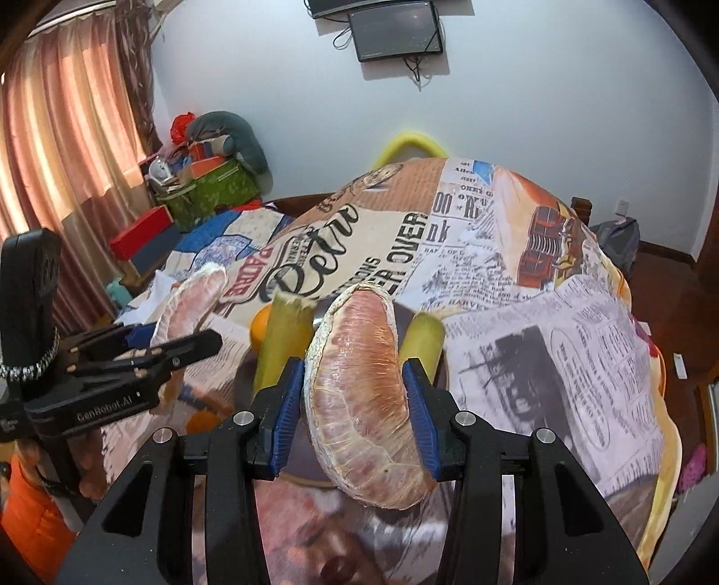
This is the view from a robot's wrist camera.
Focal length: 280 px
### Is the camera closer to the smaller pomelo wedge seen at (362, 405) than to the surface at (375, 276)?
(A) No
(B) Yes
(B) Yes

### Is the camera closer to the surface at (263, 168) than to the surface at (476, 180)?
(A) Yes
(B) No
(B) No

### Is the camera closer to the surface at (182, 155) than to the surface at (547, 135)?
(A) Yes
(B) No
(B) No

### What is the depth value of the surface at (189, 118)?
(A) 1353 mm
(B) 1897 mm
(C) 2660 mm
(A) 1353 mm

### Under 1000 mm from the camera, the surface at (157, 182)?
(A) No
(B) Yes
(A) No

